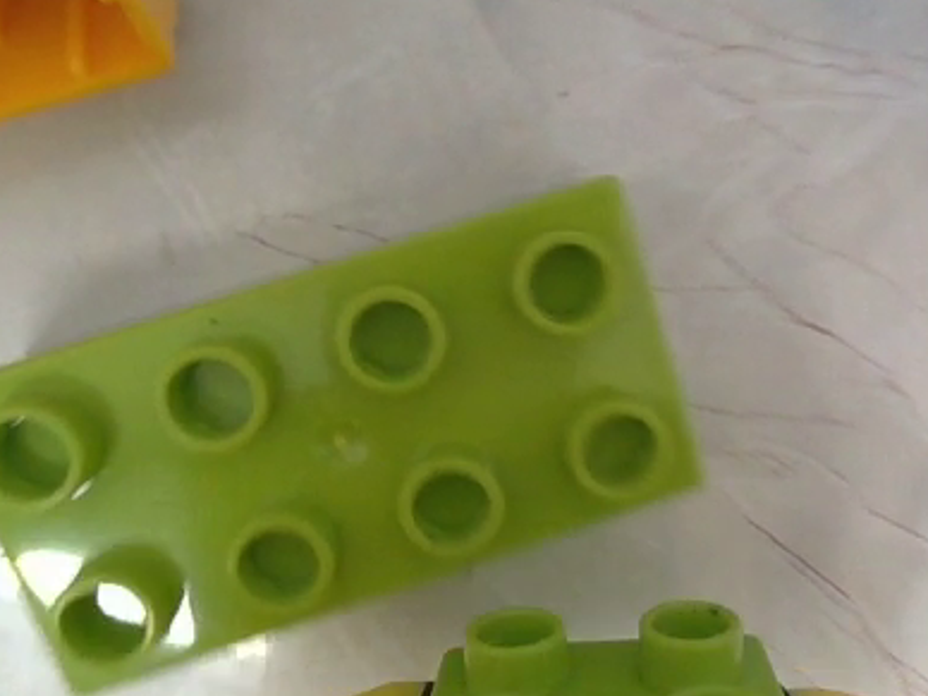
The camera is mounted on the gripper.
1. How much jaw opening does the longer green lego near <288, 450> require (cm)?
Maybe 3.0 centimetres.
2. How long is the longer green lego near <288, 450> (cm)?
Somewhere around 6.3 centimetres.
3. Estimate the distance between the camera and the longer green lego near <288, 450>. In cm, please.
I'd say 8.5 centimetres.
